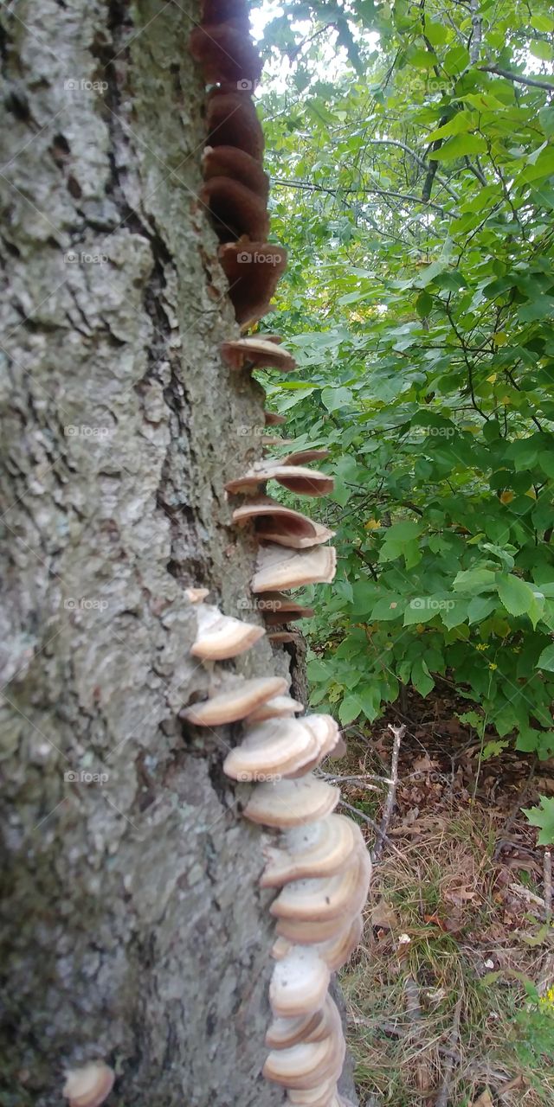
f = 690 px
### Give an estimate of the distance between the dead twig on ground at <391, 790> and pixel <277, 549>.
33.0 inches

### How far is pixel <48, 771> from where the picture was taken?
19.7 inches

### Which is the far one, the dead twig on ground at <391, 790> or pixel <277, 549>?
The dead twig on ground at <391, 790>

### Tell me if pixel <3, 755> is beyond 10 inches from the camera. Yes or no?
Yes

### what depth is pixel <126, 693> at
21.4 inches

### Distance from pixel <126, 693> to pixel <48, 771>?
3.2 inches

